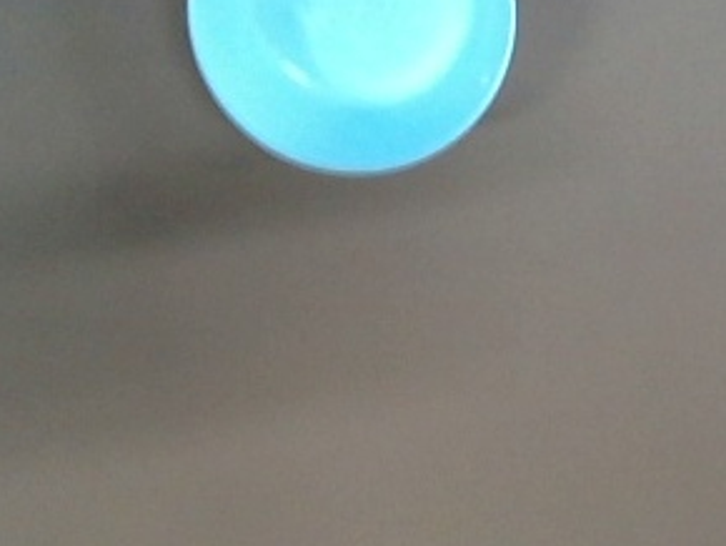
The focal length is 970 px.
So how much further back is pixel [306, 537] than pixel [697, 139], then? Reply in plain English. My estimate is 0.113 metres.
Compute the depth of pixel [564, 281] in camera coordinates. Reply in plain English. Roughly 0.448 metres.
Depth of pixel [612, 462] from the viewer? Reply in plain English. It's roughly 0.496 metres from the lens.
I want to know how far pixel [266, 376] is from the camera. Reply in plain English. Roughly 0.480 metres.
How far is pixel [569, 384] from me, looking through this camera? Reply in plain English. The camera is 0.474 metres from pixel [569, 384].
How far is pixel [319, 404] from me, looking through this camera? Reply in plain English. Around 0.486 metres.
